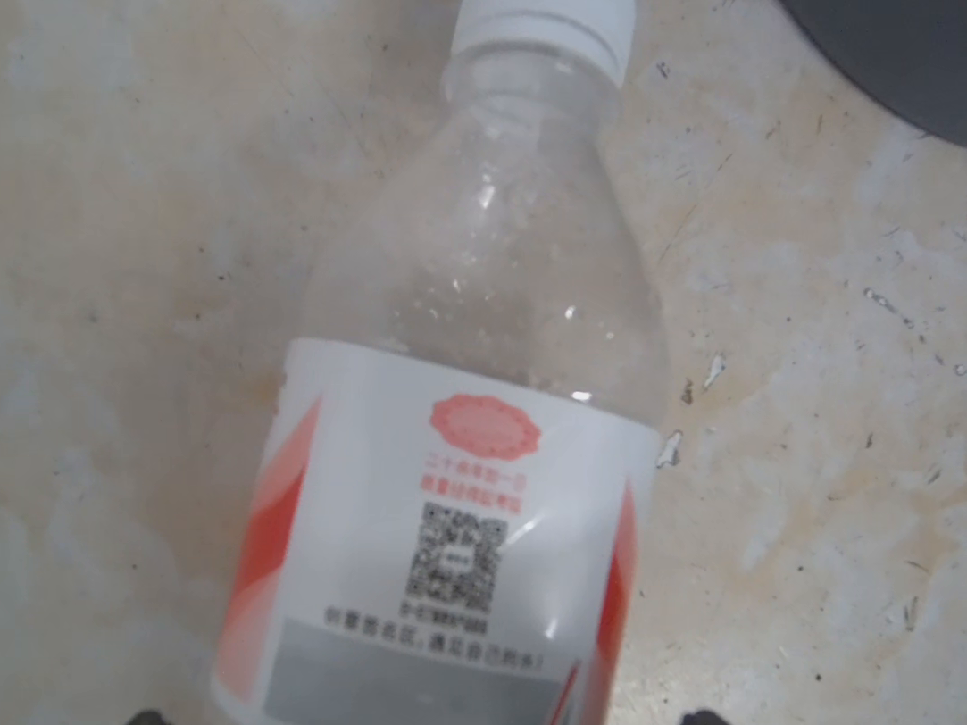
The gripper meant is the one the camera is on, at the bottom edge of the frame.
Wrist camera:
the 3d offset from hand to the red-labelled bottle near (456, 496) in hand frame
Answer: right by 0.3 in / up by 1.4 in / forward by 0.2 in
